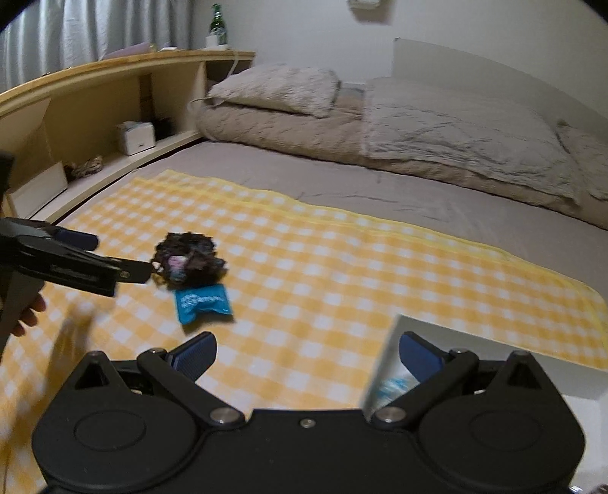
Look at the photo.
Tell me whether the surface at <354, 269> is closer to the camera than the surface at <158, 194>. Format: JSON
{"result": true}

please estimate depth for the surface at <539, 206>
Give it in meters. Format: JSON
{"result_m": 0.590}

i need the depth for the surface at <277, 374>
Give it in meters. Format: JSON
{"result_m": 0.249}

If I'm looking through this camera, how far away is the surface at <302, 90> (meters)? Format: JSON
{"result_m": 0.706}

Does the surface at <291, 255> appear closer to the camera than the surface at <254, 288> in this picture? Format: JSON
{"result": false}

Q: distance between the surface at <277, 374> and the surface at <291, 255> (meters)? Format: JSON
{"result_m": 0.186}

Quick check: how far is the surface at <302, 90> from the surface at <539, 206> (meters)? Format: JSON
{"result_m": 0.753}

